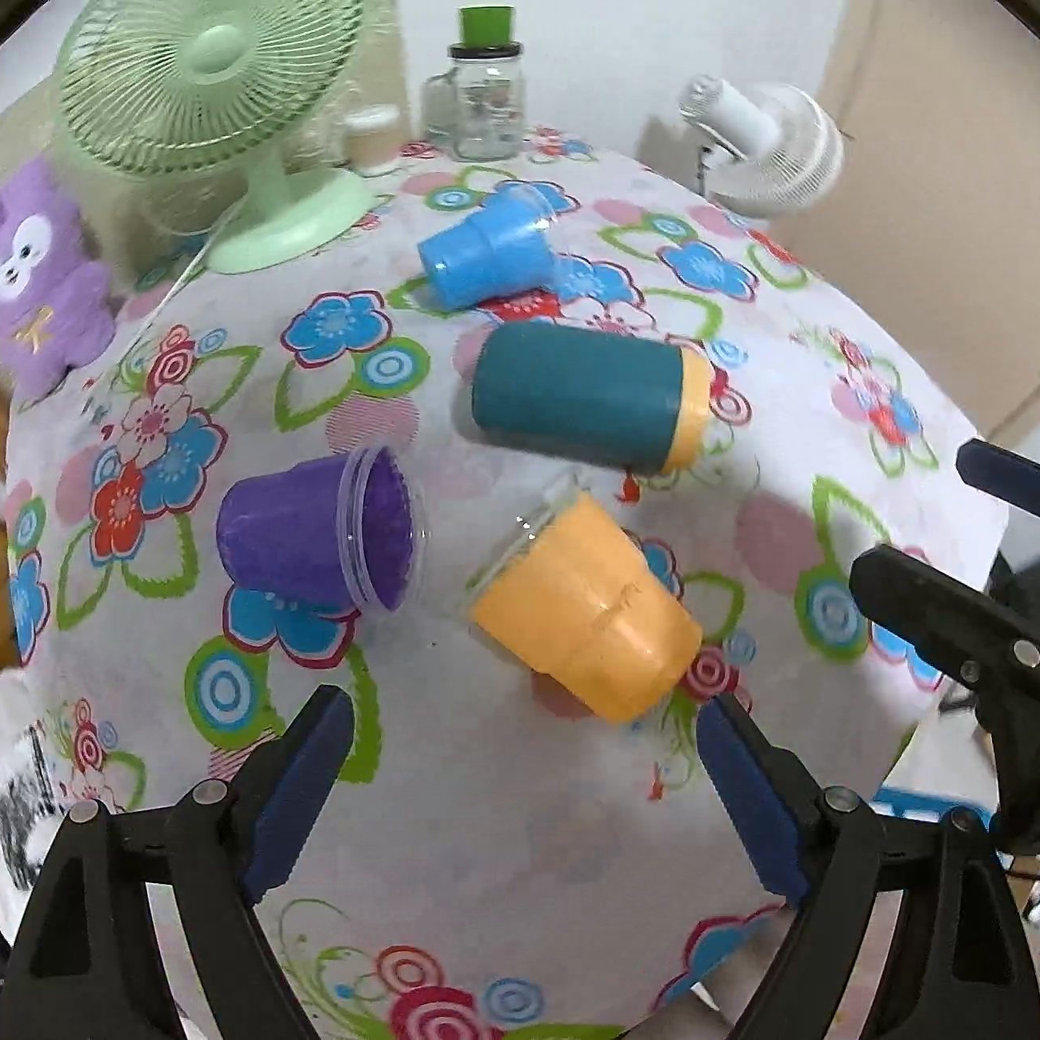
### What gripper opening do I need for the orange cup? Reply in plain English.
The orange cup: about 5.6 centimeters.

### What's the z-distance of the orange cup from the camera? Reply in plain English.
Depth: 16.2 centimeters.

### Say the depth of the tablecloth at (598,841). Reply in plain English.
The tablecloth sits about 18.7 centimeters away.

